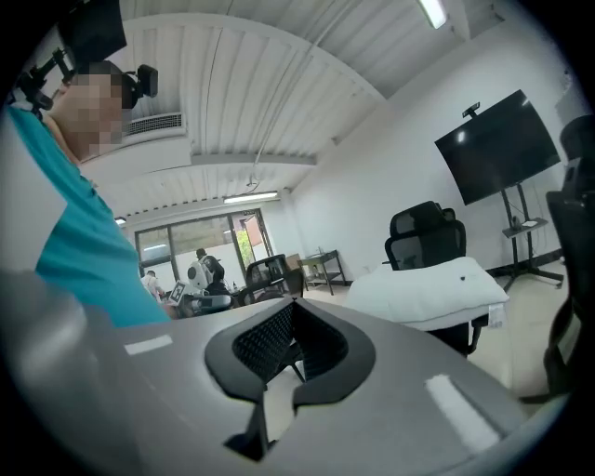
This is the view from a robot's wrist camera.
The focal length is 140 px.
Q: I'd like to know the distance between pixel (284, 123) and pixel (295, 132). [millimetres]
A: Close to 295 millimetres.
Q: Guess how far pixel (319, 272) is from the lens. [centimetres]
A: 327.2 centimetres from the camera.
